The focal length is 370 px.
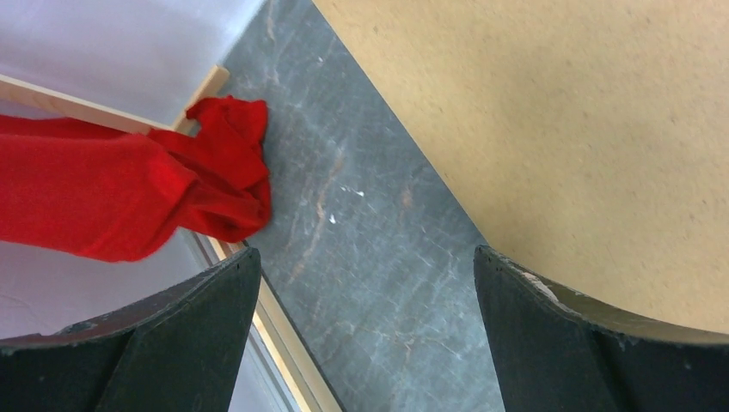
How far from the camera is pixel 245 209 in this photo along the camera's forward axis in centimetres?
39.1

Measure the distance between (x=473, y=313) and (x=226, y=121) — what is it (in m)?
0.386

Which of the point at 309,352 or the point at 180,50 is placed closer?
the point at 309,352

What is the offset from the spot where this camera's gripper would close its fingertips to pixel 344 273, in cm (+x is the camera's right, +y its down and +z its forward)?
(-2.8, 5.7, 27.7)

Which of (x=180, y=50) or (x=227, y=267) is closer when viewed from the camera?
(x=227, y=267)

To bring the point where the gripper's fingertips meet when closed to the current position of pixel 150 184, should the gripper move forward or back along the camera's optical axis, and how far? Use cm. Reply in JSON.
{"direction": "forward", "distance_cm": 9.7}

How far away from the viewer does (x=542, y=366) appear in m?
0.089

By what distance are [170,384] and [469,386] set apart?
1.080ft

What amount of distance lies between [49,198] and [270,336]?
0.270m

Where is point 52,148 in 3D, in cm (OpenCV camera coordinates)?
(-18.3, -3.4, 21.2)

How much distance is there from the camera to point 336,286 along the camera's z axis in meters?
0.430

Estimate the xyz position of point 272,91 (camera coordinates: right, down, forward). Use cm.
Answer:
(-13.4, -15.8, 50.6)

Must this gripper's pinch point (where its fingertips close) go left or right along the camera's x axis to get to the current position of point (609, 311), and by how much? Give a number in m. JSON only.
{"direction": "right", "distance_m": 0.056}

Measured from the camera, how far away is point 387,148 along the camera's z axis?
41.4cm

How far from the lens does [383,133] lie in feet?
1.372

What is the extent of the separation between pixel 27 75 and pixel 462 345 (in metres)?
0.596

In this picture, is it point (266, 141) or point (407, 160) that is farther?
point (266, 141)

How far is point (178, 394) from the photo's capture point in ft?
0.277

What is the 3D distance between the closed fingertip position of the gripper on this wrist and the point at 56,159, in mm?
193

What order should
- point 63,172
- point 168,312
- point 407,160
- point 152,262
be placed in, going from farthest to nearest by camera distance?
point 152,262
point 407,160
point 63,172
point 168,312

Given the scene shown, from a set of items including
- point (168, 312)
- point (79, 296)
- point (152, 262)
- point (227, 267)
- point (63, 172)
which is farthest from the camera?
point (152, 262)

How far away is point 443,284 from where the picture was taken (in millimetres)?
370

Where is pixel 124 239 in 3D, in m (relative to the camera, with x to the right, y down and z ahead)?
(-0.146, 0.019, 0.219)

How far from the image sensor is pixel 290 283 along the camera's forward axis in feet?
1.513

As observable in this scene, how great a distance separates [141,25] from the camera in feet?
1.587

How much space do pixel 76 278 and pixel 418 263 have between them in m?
0.405

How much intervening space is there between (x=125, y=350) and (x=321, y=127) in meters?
0.414
